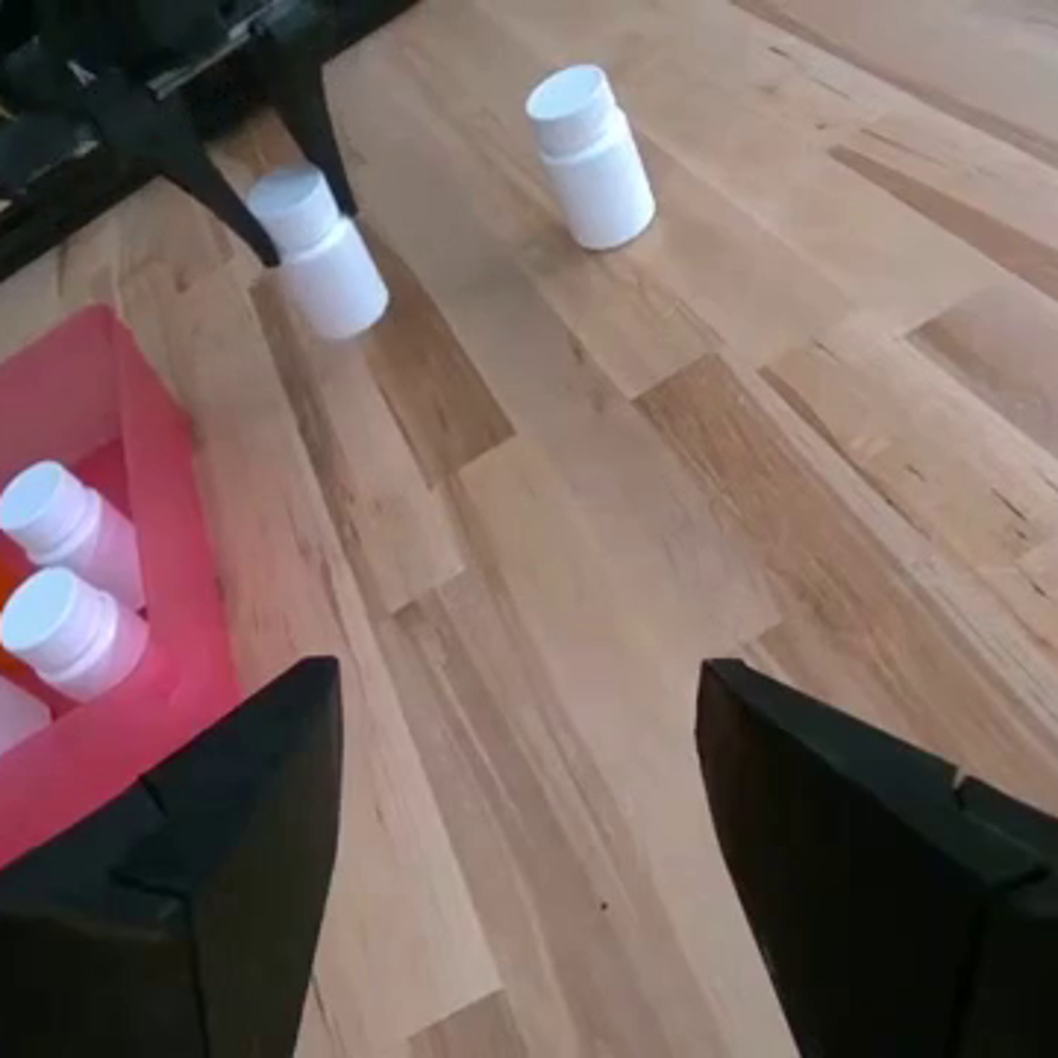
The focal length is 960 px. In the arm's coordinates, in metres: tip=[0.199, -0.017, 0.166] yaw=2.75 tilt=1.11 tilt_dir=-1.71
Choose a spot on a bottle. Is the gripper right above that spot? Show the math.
Bottle: pixel (324, 265)
Where the gripper would land: (818, 1027)
Error right in the image ≈ -0.123 m
Error up in the image ≈ 0.297 m
Image right, in the arm's axes = (cos(yaw), sin(yaw)) = (cos(2.75), sin(2.75)) = (-0.924, 0.382)
Image up, in the arm's axes = (-sin(yaw), cos(yaw)) = (-0.382, -0.924)
Move = error right * image right + error up * image up = -0.123 * (-0.924, 0.382) + 0.297 * (-0.382, -0.924) = (0.000, -0.321) m
Target = tip + move = (0.199, -0.017) + (0.000, -0.321) = (0.199, -0.338) m
Distance to move = sqrt(0.000^2 + (-0.321)^2) = 0.321 m
Lined up (within 0.02 m)? 0.321 >= 0.02, so no
